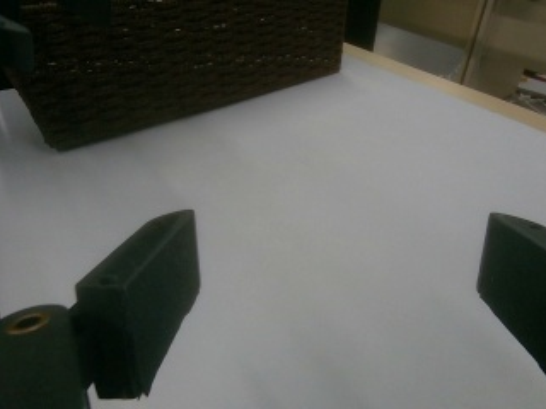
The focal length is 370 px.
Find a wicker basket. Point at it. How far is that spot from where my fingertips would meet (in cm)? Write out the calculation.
Where the fingertips would meet: pixel (334, 226), depth ≈ 11.2 cm
Wicker basket: pixel (188, 55), depth ≈ 38.4 cm
Ahead = object depth - fingertip depth = 38.4 - 11.2 = 27.2 cm
Right of the fingertips ≈ -12.9 cm
Down from the fingertips ≈ -16.2 cm
Straight-line distance = sqrt(ahead^2 + right^2 + down^2) = sqrt(27.2^2 + (-12.9)^2 + (-16.2)^2) = 34.2 cm
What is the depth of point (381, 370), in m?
0.199
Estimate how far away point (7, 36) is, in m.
0.184
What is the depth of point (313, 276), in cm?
24.8
